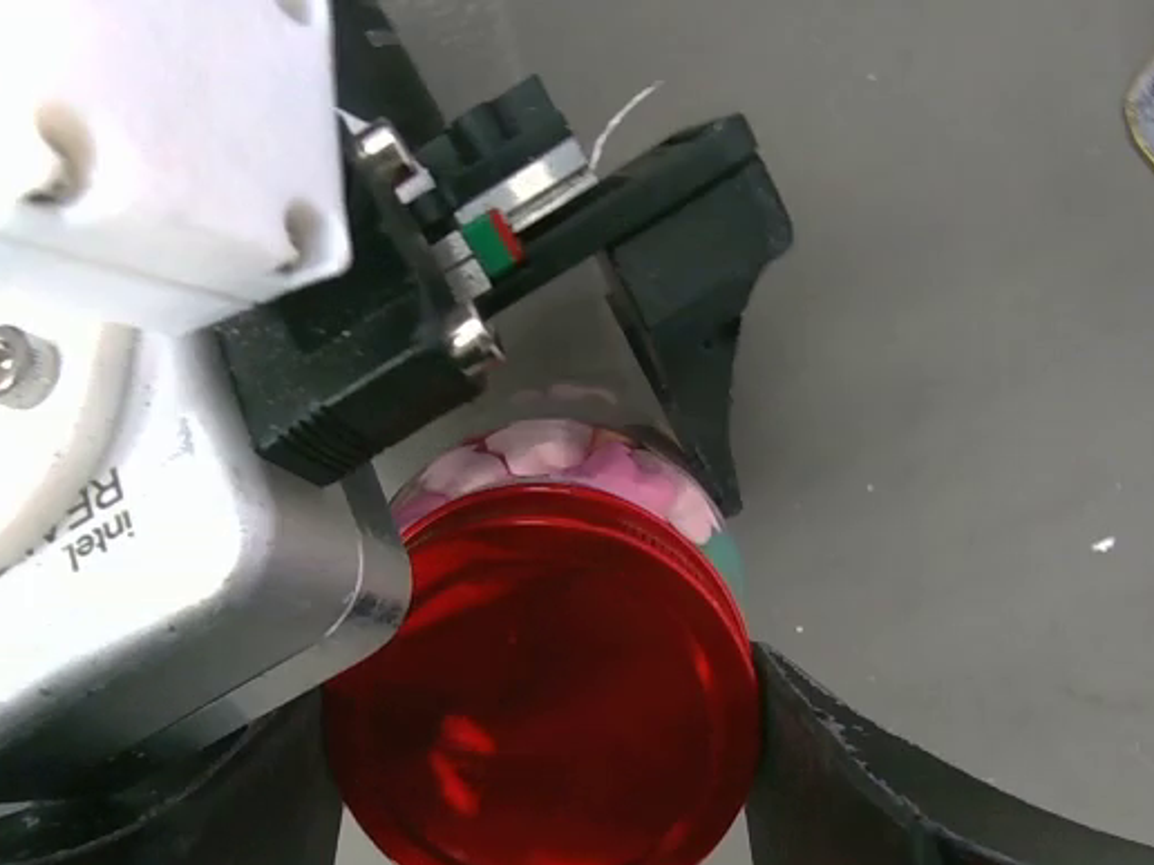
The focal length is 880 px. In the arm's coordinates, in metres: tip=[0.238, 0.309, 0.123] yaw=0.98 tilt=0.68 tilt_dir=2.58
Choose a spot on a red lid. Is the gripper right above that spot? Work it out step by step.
Red lid: at (549, 743)
Where the gripper would land: (548, 662)
Gap right in the picture ≈ 0.001 m
Gap up in the picture ≈ -0.002 m
Picture right, in the arm's axes = (cos(yaw), sin(yaw)) = (cos(0.98), sin(0.98)) = (0.557, 0.830)
Picture up, in the arm's axes = (-sin(yaw), cos(yaw)) = (-0.830, 0.557)
Move = gap right × picture right + gap up × picture up = 0.001 × (0.557, 0.830) + (-0.002) × (-0.830, 0.557) = (0.002, 0.000) m
Goal = tip + move = (0.238, 0.309) + (0.002, 0.000) = (0.240, 0.309) m
Distance to move = √(0.002² + 0.000²) = 0.002 m
Lined up (within 0.02 m)? 0.002 < 0.02, so yes
